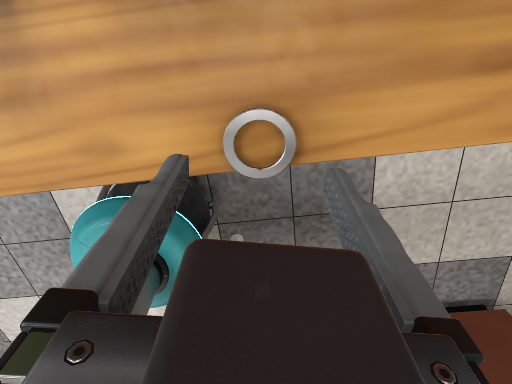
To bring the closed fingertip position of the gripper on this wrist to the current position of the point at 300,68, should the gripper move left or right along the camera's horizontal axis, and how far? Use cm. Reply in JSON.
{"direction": "right", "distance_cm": 3.1}

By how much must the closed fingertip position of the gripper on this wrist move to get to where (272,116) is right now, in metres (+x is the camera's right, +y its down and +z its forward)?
(0.012, -0.046, 0.053)

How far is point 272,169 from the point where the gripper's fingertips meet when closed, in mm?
75

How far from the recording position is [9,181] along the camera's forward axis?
254 millimetres

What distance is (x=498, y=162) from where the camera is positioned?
41.21 inches

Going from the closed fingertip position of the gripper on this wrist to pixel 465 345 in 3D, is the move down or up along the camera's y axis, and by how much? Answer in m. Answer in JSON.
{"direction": "down", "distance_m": 0.047}

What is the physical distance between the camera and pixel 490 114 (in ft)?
0.734

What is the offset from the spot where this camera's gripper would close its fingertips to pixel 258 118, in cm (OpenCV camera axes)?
(0.1, -4.5, 5.4)

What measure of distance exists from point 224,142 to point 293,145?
54 mm

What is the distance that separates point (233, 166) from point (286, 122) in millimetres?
55

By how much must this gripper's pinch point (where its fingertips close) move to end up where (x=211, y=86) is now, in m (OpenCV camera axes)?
(-0.033, -0.067, 0.047)

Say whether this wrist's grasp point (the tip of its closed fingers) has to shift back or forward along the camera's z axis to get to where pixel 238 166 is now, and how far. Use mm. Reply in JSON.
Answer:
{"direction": "forward", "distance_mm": 73}

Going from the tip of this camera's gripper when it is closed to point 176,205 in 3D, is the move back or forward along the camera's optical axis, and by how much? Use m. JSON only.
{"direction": "back", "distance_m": 0.025}

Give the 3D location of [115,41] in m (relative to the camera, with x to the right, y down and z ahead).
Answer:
(-0.095, -0.102, 0.202)

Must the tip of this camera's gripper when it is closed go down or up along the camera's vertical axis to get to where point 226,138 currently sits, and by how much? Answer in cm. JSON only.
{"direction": "up", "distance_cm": 3.2}

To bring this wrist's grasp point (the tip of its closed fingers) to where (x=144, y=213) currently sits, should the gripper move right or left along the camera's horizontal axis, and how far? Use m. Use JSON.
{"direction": "left", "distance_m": 0.042}

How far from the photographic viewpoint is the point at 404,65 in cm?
20.8

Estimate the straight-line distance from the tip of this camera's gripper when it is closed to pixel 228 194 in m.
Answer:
0.953

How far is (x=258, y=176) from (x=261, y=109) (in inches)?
2.15

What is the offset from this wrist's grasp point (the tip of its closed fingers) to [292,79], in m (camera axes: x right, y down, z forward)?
(0.025, -0.071, 0.045)
